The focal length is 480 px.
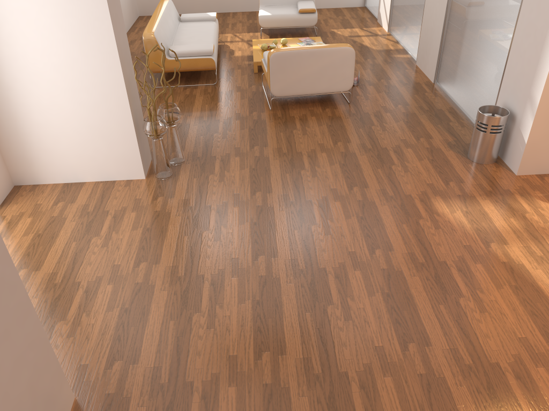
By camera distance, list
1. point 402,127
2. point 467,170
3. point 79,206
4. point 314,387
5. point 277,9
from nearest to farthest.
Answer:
point 314,387
point 79,206
point 467,170
point 402,127
point 277,9

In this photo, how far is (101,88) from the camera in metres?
3.64

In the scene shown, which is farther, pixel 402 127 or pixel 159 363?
pixel 402 127

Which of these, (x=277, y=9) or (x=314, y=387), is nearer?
(x=314, y=387)

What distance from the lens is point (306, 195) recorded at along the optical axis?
151 inches

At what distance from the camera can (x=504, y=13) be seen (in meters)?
4.09

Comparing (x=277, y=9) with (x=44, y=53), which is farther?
(x=277, y=9)

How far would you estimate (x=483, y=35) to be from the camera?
4491 millimetres

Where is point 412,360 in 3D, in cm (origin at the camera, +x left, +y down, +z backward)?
(-73, 83, -253)

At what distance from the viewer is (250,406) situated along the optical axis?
2.33 metres

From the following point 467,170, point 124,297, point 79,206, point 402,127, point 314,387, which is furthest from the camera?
point 402,127

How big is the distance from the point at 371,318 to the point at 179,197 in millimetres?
1870

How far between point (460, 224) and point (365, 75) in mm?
3153

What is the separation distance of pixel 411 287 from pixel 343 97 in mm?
3075

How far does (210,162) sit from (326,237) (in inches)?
57.4

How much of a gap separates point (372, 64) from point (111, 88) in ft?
12.7

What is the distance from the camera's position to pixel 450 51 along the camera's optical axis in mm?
5269

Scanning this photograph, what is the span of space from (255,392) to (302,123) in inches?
123

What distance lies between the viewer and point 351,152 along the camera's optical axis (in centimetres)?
440

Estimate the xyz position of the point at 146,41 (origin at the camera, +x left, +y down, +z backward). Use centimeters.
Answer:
(149, -192, -555)

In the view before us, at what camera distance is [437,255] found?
3207mm

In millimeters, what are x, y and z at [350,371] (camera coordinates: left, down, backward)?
(-399, 869, -2482)

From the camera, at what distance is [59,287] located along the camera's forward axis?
10.0 ft
